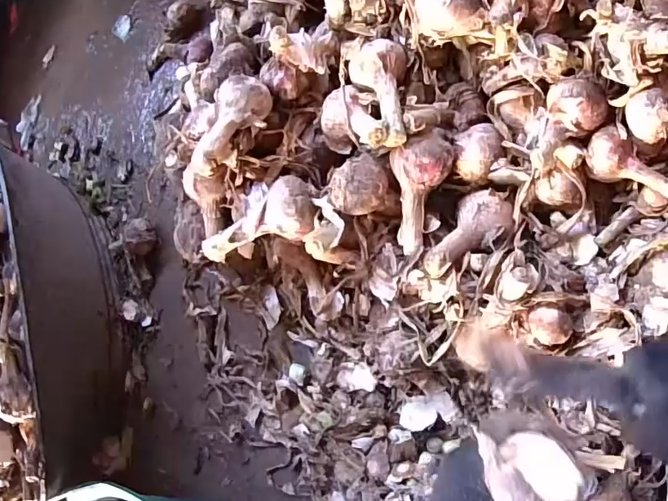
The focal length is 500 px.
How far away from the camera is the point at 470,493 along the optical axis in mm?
238

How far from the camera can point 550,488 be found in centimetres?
21.6

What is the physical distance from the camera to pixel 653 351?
28.6cm

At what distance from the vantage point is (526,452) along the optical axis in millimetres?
236

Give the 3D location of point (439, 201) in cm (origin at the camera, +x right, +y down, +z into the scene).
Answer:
(10.4, -4.9, 49.1)

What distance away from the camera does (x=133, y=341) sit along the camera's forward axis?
71.9 cm

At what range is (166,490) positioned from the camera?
0.667m

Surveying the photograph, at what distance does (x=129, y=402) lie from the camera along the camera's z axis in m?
0.711

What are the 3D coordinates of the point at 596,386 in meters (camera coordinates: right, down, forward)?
(0.171, 0.090, 0.290)

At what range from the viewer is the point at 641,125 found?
1.168 ft

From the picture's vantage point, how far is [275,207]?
480mm
